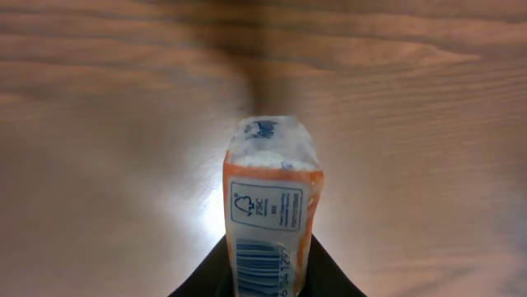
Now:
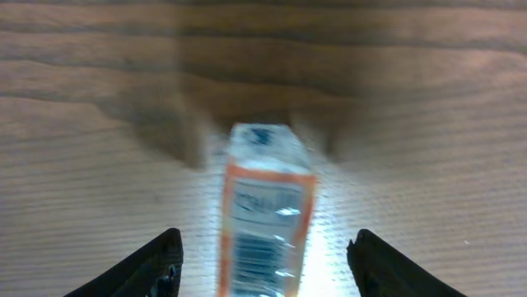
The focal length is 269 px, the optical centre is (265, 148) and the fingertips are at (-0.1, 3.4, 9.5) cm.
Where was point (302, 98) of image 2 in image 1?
[298, 70]
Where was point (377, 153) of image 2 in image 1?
[346, 110]
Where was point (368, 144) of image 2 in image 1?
[340, 103]
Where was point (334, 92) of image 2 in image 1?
[319, 67]
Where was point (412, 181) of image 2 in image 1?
[368, 129]
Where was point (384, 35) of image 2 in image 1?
[351, 30]
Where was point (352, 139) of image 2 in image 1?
[330, 99]
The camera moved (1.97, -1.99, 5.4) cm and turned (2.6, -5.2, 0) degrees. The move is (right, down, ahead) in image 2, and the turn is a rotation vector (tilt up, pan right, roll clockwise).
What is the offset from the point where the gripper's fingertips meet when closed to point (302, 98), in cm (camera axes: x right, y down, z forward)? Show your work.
In image 1: (298, 70)
Lens distortion: small
Without the rotation = (298, 70) rotated by (-2.6, 5.2, 0) degrees = (323, 82)
Disparity in x = 323 - 302 = 21 px
Pixels from centre = 323 - 265 = 58 px
Depth = (focal length * move right - pixels from centre * move ahead) / disparity = (269 * 1.97 - 58 * 5.4) / 21 = (529.93 - 313.2) / 21 = 216.73 / 21 = 10.3 cm
Right of the camera = (x - centre x) * depth / focal length = (302 - 265) * 10.3 / 269 = 1.4 cm
Down from the camera = (y - centre y) * depth / focal length = (98 - 148) * 10.3 / 269 = -1.9 cm
From the fingertips = (right, down, depth) - fingertips = (1.4, -1.9, 10.3) - (-0.1, 3.4, 9.5) = (1.5, -5.3, 0.8) cm
If I closed now, would that point be between the fingertips? no
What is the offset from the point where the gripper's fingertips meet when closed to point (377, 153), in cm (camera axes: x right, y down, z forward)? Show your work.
In image 1: (346, 110)
Lens distortion: small
Without the rotation = (346, 110) rotated by (-2.6, 5.2, 0) degrees = (373, 121)
Disparity in y = 121 - 153 = -32 px
Pixels from centre = 121 - 148 = -27 px
Depth = (focal length * move down - pixels from centre * move ahead) / disparity = (269 * (-1.99) - (-27) * 5.4) / (-32) = (-535.31 - (-145.8)) / (-32) = -389.51 / (-32) = 12.2 cm
Right of the camera = (x - centre x) * depth / focal length = (377 - 265) * 12.2 / 269 = 5.1 cm
Down from the camera = (y - centre y) * depth / focal length = (153 - 148) * 12.2 / 269 = 0.2 cm
From the fingertips = (right, down, depth) - fingertips = (5.1, 0.2, 12.2) - (-0.1, 3.4, 9.5) = (5.2, -3.2, 2.7) cm
If I closed now, would that point be between the fingertips? no
